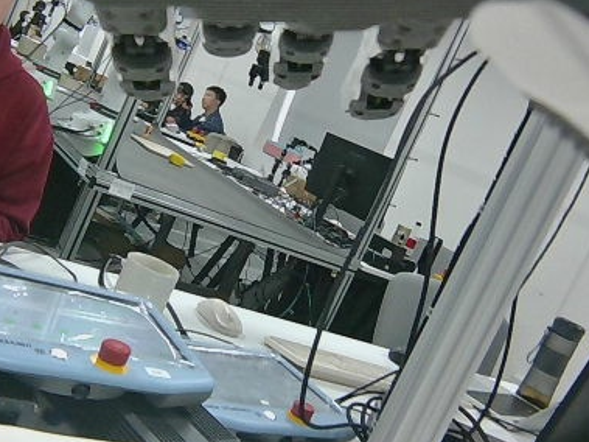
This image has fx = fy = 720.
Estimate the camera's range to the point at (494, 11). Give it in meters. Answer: It's 0.094 m away.
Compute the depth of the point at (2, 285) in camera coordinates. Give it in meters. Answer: Approximately 0.726 m.
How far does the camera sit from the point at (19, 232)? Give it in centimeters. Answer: Maybe 129.9 cm.
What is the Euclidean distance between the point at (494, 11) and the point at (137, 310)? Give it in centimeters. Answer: Somewhere around 77.9 cm.
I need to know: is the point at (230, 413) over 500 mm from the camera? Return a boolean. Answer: true
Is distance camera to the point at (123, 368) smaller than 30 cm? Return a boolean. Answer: false
